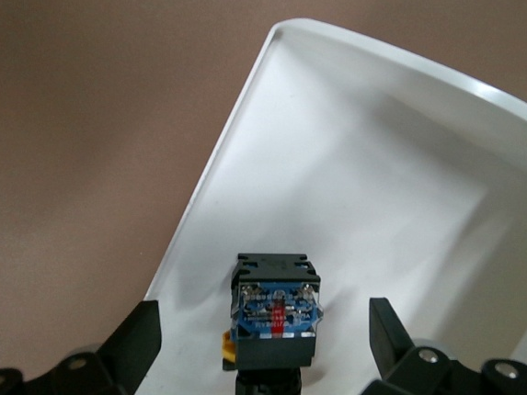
**If someone looks at this photo as it is, which side, right or left, should they search for the open drawer at (378, 184)?**
right

**To lose sight of the open drawer at (378, 184) as quickly as possible by panning, which way should the camera go, right or left?**
left

